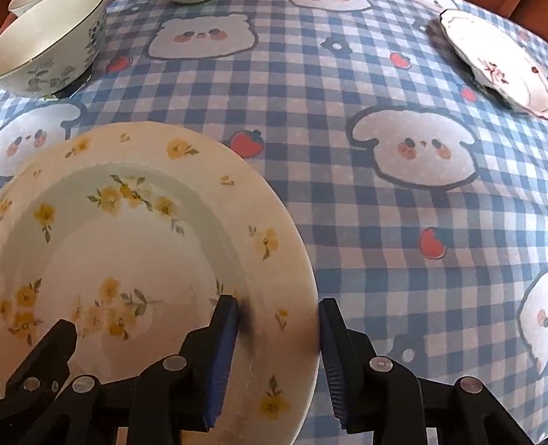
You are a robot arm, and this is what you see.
Q1. Could you estimate how far the point at <404, 171> is from the camera? Roughly is fine. Answer in a sentence.
A1. The depth is 20 centimetres.

Q2. Determine whether the point at <216, 136> or the point at <116, 270> is closer to the camera. Tell me briefly.
A2. The point at <116, 270>, by the look of it.

Q3. is the point at <523, 276> nearer to camera compared to the point at <95, 261>
A3. No.

Q4. the depth at the point at <287, 76>? Roughly is fine. Tell me briefly.
A4. Maybe 23 centimetres.

Q5. What's the depth of the point at <28, 170> in this frame? Roughly is fine. Tell me briefly.
A5. About 14 centimetres from the camera.

Q6. Any idea how far the point at <216, 136> is from the point at <287, 76>? Roughly is fine. Answer in a sentence.
A6. That's roughly 8 centimetres.

